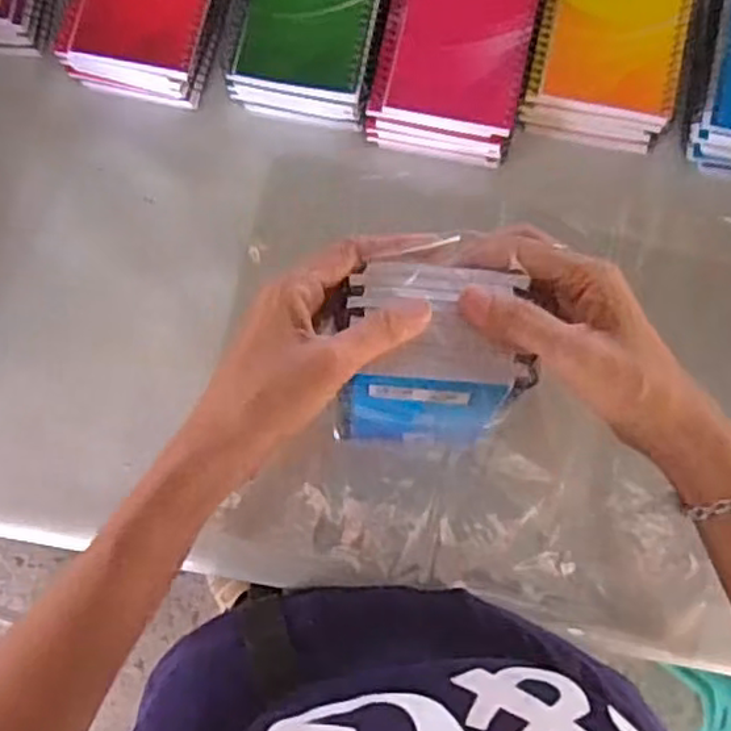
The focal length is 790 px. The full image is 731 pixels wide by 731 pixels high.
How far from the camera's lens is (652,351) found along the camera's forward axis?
1.235 feet

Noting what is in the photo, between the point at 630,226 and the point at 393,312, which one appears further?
the point at 630,226

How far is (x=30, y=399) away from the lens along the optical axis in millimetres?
502

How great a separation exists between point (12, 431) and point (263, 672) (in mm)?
237

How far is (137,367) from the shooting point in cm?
50.9

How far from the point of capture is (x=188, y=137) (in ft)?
1.74

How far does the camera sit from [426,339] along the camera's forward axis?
38.4 centimetres

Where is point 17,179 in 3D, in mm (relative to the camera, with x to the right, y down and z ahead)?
(-234, -125, 519)

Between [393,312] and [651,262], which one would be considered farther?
[651,262]

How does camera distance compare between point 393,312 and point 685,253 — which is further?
point 685,253

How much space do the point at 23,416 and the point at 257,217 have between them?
0.20m

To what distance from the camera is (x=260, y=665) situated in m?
0.39

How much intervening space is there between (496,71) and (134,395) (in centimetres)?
30.6

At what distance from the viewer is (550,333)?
36.9 centimetres

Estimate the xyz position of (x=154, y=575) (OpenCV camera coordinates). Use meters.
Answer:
(-0.095, 0.093, 0.347)

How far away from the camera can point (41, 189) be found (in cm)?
52.0

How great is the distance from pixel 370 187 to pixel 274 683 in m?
0.32

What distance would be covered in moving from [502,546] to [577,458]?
7.8cm

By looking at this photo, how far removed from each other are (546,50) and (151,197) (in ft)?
0.88

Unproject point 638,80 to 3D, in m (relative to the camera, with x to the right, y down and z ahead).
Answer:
(0.167, -0.176, 0.508)

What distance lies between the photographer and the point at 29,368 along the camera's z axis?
1.657 feet
